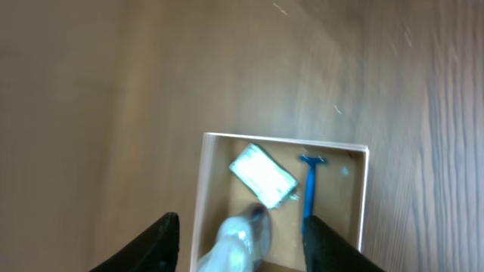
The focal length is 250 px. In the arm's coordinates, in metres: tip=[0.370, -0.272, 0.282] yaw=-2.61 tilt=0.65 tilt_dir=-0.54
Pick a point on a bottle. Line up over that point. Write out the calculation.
Bottle: pixel (240, 248)
Going straight down, the gripper lands at: (308, 180)
Gap right in the image ≈ -0.066 m
Gap up in the image ≈ -0.073 m
Image right, in the arm's axes = (cos(yaw), sin(yaw)) = (cos(-2.61), sin(-2.61)) = (-0.862, -0.507)
Image up, in the arm's axes = (-sin(yaw), cos(yaw)) = (0.507, -0.862)
Move = gap right × image right + gap up × image up = -0.066 × (-0.862, -0.507) + (-0.073) × (0.507, -0.862) = (0.020, 0.096) m
Target = tip + move = (0.370, -0.272) + (0.020, 0.096) = (0.390, -0.176) m
Distance to move = √(0.020² + 0.096²) = 0.098 m
Lined up before moving (within 0.02 m)? 0.098 ≥ 0.02, so no
